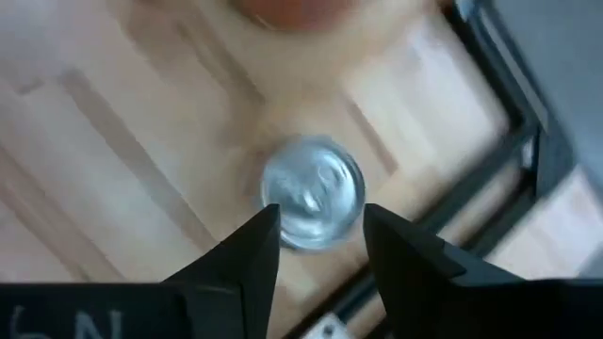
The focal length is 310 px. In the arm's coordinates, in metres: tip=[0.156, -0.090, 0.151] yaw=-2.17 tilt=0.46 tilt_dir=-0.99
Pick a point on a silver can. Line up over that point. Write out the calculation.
Silver can: at (315, 231)
Spot straight below the gripper: (277, 199)
Error right in the image ~ 0.004 m
Error up in the image ~ -0.009 m
Image right, in the arm's axes = (cos(yaw), sin(yaw)) = (cos(-2.17), sin(-2.17)) = (-0.564, -0.826)
Image up, in the arm's axes = (-sin(yaw), cos(yaw)) = (0.826, -0.564)
Move = error right * image right + error up * image up = 0.004 * (-0.564, -0.826) + (-0.009) * (0.826, -0.564) = (-0.010, 0.002) m
Goal = tip + move = (0.156, -0.090) + (-0.010, 0.002) = (0.146, -0.088) m
Distance to move = sqrt((-0.010)**2 + 0.002**2) = 0.010 m
Lined up before the move (within 0.02 m)? 0.010 < 0.02, so yes
